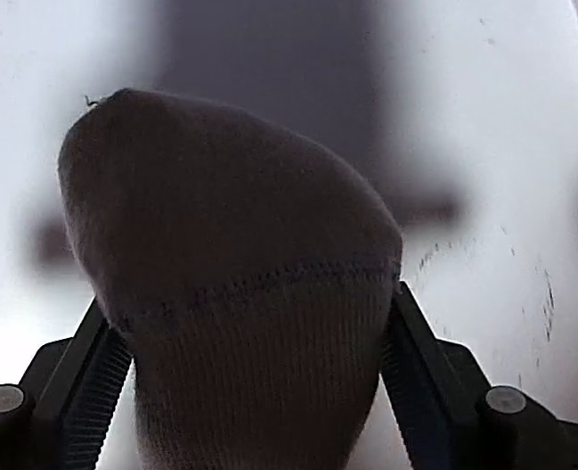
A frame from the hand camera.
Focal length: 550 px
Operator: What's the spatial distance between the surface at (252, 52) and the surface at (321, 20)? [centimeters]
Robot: 2.8 cm
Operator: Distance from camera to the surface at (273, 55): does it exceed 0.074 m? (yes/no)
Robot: yes
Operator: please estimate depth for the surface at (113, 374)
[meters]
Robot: 0.100 m
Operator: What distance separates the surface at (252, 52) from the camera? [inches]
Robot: 6.7 in
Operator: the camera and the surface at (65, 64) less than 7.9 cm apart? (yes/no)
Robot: no
